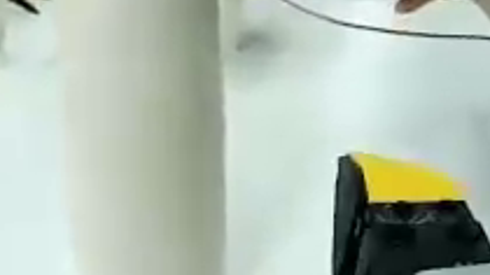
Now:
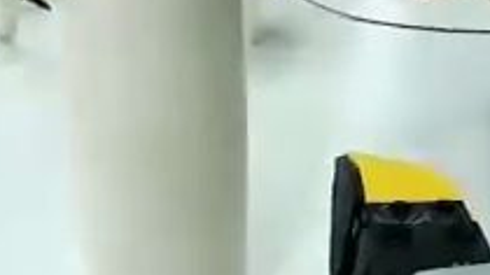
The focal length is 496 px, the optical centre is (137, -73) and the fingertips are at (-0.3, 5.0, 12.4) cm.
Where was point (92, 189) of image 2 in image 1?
[83, 196]
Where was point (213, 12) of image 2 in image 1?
[195, 33]
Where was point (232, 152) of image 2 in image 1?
[211, 159]
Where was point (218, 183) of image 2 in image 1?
[199, 190]
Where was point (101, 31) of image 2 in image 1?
[90, 51]
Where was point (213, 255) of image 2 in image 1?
[195, 257]
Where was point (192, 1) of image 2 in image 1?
[176, 22]
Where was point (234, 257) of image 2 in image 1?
[214, 258]
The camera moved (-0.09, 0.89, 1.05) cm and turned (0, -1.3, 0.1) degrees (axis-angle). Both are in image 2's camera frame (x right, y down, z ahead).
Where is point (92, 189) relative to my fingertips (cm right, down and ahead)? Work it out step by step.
In image 1: (83, 196)
Lens distortion: too large to triangulate
Depth by eye ~ 15.4 cm
Right of the camera ~ -1.6 cm
Down from the camera ~ 9.1 cm
From the fingertips = (right, down, depth) - fingertips = (-1.6, 9.1, 15.4) - (-0.3, 5.0, 12.4) = (-1.3, 4.1, 3.0) cm
Would the fingertips close on that exact spot? no
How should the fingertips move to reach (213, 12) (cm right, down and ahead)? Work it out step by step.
In image 1: (195, 33)
Lens distortion: small
Without the rotation = (195, 33) rotated by (0, 1.3, -0.1) degrees = (207, 33)
Disparity in y = 33 - 12 = 21 px
Pixels from centre = 33 - (-73) = 106 px
Depth = (focal length * move down - pixels from centre * move ahead) / disparity = (496 * 0.89 - 106 * 1.05) / 21 = (441.44 - 111.3) / 21 = 330.14 / 21 = 15.7 cm
Right of the camera = (x - centre x) * depth / focal length = (213 - 137) * 15.7 / 496 = 2.4 cm
Down from the camera = (y - centre y) * depth / focal length = (12 - (-73)) * 15.7 / 496 = 2.7 cm
From the fingertips = (right, down, depth) - fingertips = (2.4, 2.7, 15.7) - (-0.3, 5.0, 12.4) = (2.7, -2.3, 3.3) cm
Would the fingertips close on that exact spot? no
